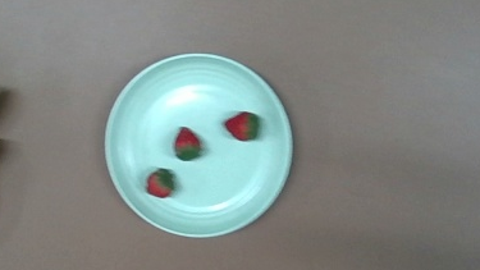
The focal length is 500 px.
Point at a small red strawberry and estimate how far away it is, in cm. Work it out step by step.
Pixel: (245, 126)
Edge pixels: (225, 126), (259, 126)
Span in pixels = 259 − 225 = 34 px
True span ≈ 3.6 cm
Distance = focal length × true span ÷ span in pixels = 500 × 3.6 ÷ 34 = 52.9 cm
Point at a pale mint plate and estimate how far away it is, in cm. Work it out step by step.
Pixel: (225, 188)
Edge pixels: (105, 145), (291, 145)
Span in pixels = 291 − 105 = 186 px
True span ≈ 20.2 cm
Distance = focal length × true span ÷ span in pixels = 500 × 20.2 ÷ 186 = 54.3 cm
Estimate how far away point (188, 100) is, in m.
0.545
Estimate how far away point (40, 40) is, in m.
0.554
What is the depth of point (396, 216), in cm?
55.3
